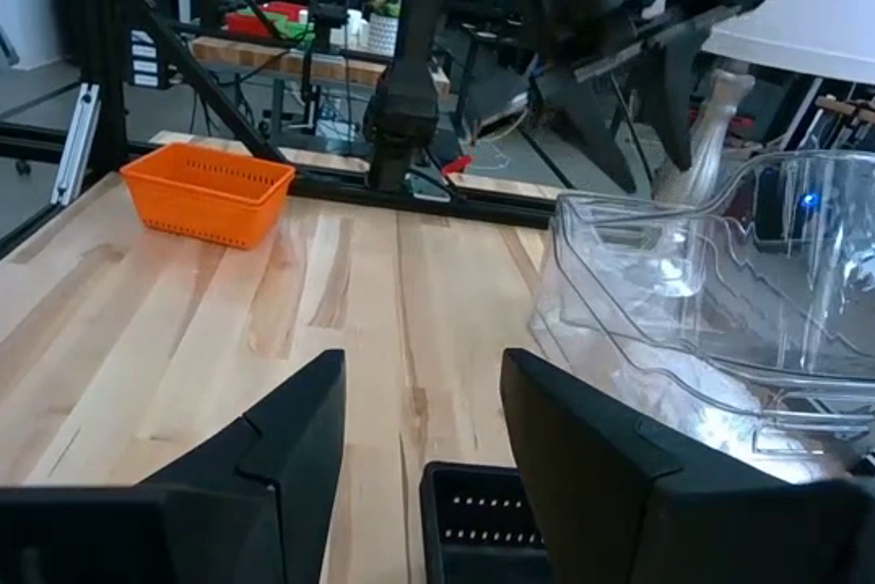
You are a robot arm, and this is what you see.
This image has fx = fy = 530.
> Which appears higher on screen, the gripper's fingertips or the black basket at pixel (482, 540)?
In the photo, the gripper's fingertips appear higher than the black basket at pixel (482, 540).
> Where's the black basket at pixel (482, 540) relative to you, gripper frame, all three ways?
4.1 centimeters to the right, 17.7 centimeters down and 12.8 centimeters forward from the fingertips.
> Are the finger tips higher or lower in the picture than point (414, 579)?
In the picture, the finger tips appear higher than point (414, 579).
